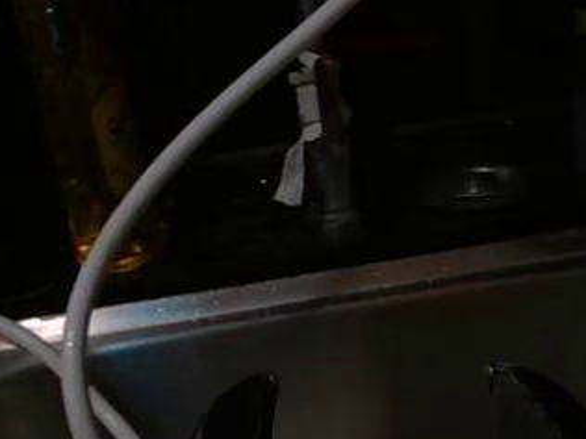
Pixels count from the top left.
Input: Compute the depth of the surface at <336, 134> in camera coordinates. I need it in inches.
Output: 18.3in
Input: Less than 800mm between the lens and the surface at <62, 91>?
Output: Yes
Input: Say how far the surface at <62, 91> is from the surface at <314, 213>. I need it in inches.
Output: 7.0in
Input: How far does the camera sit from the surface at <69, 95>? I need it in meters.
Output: 0.470m
